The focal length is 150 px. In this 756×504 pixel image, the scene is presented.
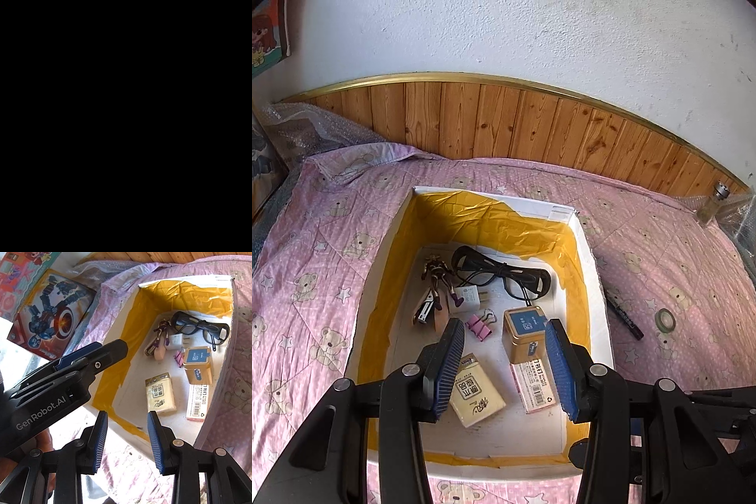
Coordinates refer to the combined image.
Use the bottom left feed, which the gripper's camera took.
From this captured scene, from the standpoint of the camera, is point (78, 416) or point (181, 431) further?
point (78, 416)

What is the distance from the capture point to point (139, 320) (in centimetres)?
34.0

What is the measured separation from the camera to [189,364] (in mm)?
221

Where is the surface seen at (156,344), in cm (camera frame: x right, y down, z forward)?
(6.8, -7.5, 31.6)

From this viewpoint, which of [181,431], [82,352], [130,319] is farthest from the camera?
[130,319]

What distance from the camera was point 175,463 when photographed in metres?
0.067

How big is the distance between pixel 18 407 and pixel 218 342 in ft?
1.064

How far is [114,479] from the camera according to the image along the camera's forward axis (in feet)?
0.915

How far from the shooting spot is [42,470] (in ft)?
0.200

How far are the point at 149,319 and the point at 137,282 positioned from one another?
0.296 meters

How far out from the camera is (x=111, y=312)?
1.772 ft

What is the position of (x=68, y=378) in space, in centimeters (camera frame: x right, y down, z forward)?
(-3.2, 0.0, 7.6)

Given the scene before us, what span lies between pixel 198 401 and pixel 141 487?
0.672 feet

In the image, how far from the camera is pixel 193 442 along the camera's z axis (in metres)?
0.222

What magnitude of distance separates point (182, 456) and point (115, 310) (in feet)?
1.877

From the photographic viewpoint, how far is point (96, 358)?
112 millimetres

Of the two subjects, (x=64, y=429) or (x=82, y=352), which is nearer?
(x=82, y=352)
